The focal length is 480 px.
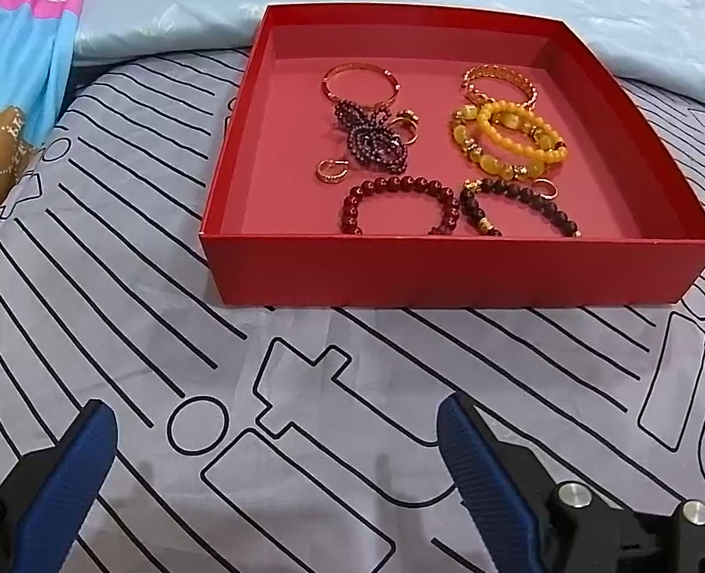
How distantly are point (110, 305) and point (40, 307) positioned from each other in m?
0.04

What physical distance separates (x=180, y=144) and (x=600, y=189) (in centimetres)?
26.7

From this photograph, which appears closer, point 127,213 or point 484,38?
point 127,213

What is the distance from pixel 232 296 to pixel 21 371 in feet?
0.36

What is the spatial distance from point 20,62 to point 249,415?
0.36 metres

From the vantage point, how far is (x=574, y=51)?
0.978 ft

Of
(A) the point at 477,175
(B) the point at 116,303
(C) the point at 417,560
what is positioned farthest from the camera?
(A) the point at 477,175

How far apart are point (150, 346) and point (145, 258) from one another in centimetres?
5.3

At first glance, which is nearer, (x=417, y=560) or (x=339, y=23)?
(x=417, y=560)

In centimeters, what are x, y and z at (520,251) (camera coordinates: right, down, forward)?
(6.6, -1.3, 17.7)

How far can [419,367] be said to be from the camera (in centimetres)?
19.5

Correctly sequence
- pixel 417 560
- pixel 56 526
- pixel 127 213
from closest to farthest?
1. pixel 56 526
2. pixel 417 560
3. pixel 127 213

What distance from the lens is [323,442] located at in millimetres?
176

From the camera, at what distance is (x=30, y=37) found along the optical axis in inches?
12.23

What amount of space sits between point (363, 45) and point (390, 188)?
15.4cm

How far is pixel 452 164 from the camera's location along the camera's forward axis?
0.27 metres

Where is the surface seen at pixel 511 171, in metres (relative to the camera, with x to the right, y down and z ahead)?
(0.094, -0.064, 0.259)

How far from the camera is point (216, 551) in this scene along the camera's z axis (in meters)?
0.15

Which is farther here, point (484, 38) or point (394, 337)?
point (484, 38)

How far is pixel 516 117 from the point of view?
0.29 metres

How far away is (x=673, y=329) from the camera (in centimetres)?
20.7

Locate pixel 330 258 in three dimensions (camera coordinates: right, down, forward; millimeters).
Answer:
(-8, -11, 179)

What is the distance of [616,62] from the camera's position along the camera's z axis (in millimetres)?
332
